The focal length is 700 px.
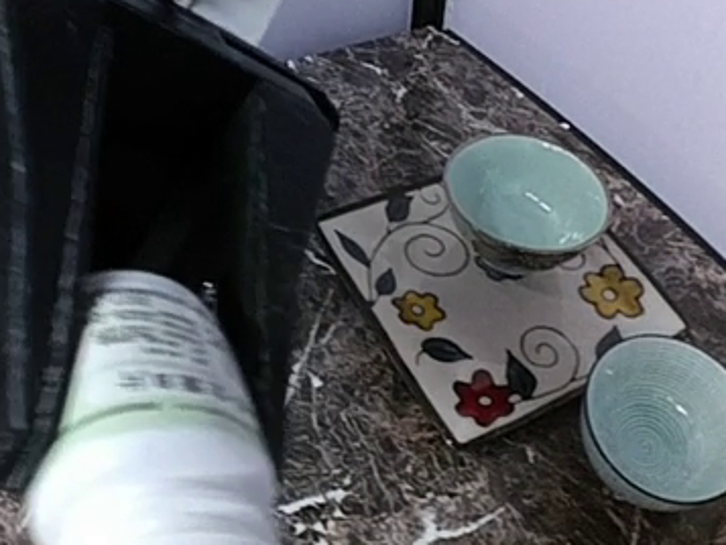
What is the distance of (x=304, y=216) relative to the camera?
0.121 m

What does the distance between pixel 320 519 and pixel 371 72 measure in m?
0.460

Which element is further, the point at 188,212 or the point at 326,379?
the point at 326,379

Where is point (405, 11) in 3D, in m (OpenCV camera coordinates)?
(0.056, -0.305, 0.782)

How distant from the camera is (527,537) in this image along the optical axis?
37.6 centimetres

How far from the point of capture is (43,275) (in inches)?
3.08

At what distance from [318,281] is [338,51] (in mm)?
317

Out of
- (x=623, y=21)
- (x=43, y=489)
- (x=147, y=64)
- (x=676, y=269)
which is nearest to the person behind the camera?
(x=43, y=489)

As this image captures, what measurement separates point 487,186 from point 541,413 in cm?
16.9

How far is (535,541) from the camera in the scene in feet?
1.230

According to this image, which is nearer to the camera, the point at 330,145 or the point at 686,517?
the point at 330,145

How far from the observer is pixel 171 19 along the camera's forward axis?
0.402 feet

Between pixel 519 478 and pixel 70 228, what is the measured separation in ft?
1.208

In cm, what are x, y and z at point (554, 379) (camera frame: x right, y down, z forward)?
(12.3, 6.8, 43.4)

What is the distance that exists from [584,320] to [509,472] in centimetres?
13.0

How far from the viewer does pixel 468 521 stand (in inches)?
15.00

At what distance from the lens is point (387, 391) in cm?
43.7

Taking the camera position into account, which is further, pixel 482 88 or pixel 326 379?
pixel 482 88

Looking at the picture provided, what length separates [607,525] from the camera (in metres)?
0.383

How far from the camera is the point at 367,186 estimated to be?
0.566 metres

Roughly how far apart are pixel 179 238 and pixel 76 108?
0.045 metres

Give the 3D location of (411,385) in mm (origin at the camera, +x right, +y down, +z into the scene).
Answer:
(30, 68, 419)

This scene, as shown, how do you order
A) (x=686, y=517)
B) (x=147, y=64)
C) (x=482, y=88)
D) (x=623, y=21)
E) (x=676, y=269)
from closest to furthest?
(x=147, y=64)
(x=686, y=517)
(x=676, y=269)
(x=623, y=21)
(x=482, y=88)
